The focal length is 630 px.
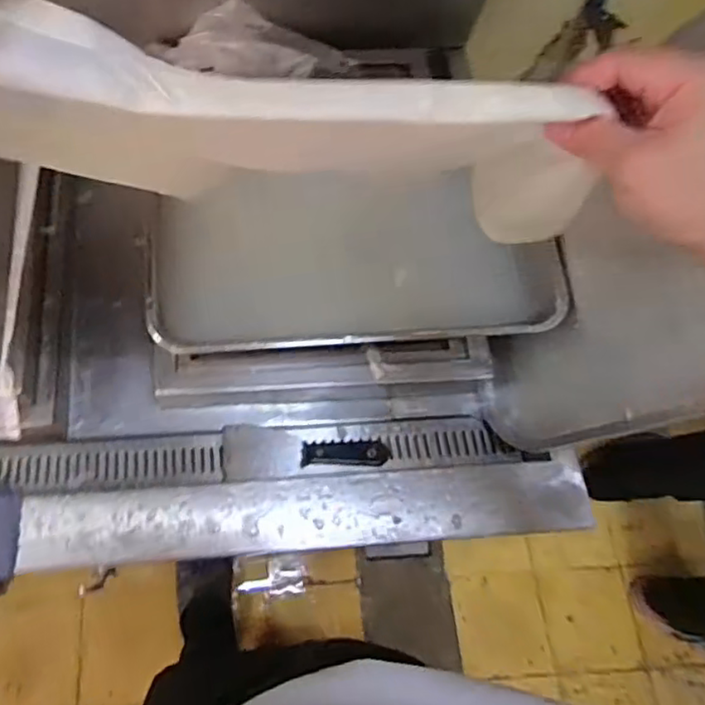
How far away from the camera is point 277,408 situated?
0.856 metres

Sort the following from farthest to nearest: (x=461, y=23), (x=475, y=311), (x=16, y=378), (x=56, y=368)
(x=461, y=23) → (x=475, y=311) → (x=56, y=368) → (x=16, y=378)

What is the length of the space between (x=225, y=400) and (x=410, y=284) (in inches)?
11.06

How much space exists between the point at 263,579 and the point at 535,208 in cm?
125.7

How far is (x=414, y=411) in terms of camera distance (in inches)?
34.74

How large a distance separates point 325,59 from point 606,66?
24.48 inches

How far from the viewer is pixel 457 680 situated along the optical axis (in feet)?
1.388

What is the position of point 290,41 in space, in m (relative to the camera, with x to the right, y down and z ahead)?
(-0.093, -0.457, 0.880)

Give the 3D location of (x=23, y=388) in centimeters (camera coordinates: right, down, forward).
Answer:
(-37.8, 4.1, 68.0)

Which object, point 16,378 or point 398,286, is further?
point 398,286

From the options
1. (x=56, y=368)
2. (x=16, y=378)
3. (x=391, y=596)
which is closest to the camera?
(x=16, y=378)

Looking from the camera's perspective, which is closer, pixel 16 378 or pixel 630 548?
pixel 16 378

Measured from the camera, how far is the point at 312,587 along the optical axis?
1.562 meters

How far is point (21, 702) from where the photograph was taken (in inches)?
52.28

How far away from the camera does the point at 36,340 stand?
2.345 ft

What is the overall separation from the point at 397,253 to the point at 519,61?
35.13 inches

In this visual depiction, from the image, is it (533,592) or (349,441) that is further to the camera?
(533,592)

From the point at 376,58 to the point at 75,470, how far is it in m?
0.763

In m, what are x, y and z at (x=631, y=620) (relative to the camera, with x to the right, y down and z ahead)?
(0.662, 0.643, 1.765)

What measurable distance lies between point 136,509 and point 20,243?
350 mm

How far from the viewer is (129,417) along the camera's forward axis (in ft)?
2.638

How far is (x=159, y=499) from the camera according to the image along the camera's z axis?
0.716 metres

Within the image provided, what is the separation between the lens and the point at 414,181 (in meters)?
0.778
